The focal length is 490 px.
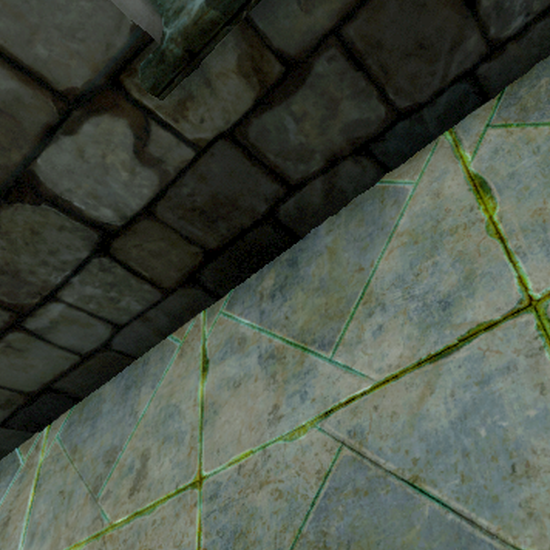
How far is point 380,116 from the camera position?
1579 millimetres

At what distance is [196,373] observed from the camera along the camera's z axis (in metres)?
1.98

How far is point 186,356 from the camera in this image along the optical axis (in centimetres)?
209

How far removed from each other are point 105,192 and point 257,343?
716 millimetres

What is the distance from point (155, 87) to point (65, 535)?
71.1 inches

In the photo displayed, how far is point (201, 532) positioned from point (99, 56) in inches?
55.7

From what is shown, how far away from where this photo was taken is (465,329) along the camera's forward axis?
1238 millimetres

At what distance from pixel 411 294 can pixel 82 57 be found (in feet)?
3.58

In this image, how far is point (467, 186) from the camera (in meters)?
1.46

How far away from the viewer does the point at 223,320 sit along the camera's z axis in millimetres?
2026

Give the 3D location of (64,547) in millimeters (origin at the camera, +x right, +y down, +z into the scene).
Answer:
(-848, 1118, 2054)

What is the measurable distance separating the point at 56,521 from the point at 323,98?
2.05 meters

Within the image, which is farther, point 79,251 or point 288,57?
point 79,251

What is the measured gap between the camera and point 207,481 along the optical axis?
1.65 metres

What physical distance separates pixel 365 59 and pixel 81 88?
797 mm

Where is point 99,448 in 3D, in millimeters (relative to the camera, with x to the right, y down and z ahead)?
(-757, 770, 2222)

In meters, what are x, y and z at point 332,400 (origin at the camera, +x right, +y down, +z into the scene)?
(0.18, 0.38, 1.44)

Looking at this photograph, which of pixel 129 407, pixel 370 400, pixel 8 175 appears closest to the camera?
pixel 370 400

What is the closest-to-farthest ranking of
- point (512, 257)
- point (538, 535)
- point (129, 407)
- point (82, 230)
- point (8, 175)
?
point (538, 535) < point (512, 257) < point (8, 175) < point (82, 230) < point (129, 407)

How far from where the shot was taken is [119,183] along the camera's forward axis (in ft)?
5.47

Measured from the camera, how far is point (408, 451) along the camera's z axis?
1.19 metres

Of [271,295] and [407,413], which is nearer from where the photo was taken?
[407,413]

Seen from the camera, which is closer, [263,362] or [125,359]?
[263,362]
